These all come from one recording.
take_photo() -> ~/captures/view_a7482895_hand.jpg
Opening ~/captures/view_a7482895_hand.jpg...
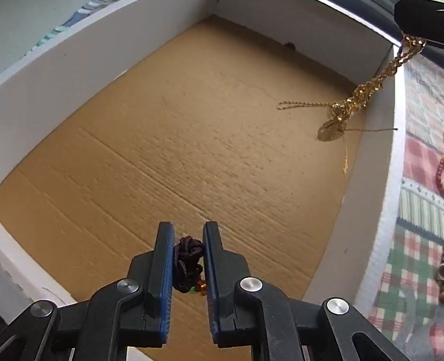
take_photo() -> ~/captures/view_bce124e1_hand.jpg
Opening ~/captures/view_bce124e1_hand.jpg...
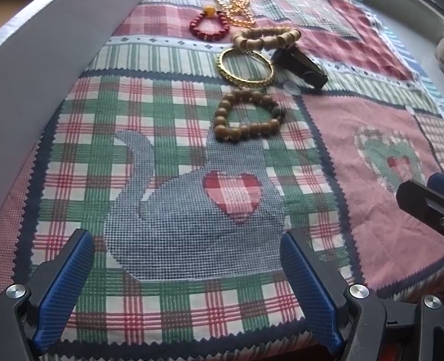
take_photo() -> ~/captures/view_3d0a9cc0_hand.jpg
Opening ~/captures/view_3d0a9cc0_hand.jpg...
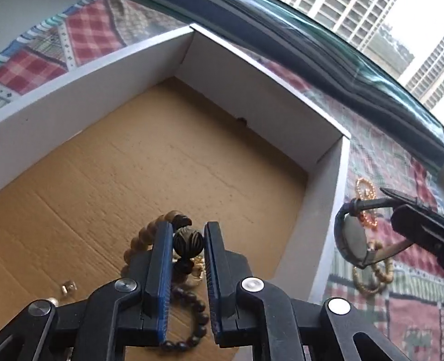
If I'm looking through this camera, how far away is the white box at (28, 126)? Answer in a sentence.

In this image, the depth of the white box at (28, 126) is roughly 20.9 cm.

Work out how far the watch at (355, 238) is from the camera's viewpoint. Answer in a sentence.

In this image, the depth of the watch at (355, 238) is roughly 20.7 cm.

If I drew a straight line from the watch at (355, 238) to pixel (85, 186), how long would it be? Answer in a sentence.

The 3D distance between the watch at (355, 238) and pixel (85, 186) comes to 26.5 cm.

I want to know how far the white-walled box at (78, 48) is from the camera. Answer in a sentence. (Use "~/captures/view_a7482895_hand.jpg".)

The estimated depth of the white-walled box at (78, 48) from the camera is 22.4 cm.

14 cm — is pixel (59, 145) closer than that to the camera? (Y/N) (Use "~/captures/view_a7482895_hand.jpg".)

N

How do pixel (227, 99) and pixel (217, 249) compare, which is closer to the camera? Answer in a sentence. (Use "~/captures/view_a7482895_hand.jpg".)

In the comparison between pixel (227, 99) and pixel (217, 249), the closer to the camera is pixel (217, 249).

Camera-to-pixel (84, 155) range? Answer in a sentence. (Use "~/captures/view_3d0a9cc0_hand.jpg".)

The z-distance from the camera to pixel (84, 155) is 29.6 cm.

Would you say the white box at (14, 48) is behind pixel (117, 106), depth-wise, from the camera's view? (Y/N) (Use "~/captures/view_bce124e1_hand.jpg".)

N

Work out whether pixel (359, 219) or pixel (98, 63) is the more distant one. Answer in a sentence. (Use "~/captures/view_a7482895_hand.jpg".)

When pixel (359, 219) and pixel (98, 63) are compared by camera distance, the farther is pixel (98, 63).

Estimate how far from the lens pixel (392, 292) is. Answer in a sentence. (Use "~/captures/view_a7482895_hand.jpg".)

Measured from the camera, pixel (392, 292) is 23.7 cm away.

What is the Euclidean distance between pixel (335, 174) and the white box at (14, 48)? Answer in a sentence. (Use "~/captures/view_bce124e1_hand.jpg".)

In the real scene, pixel (335, 174) and the white box at (14, 48) are separated by 26.9 cm, point to point.

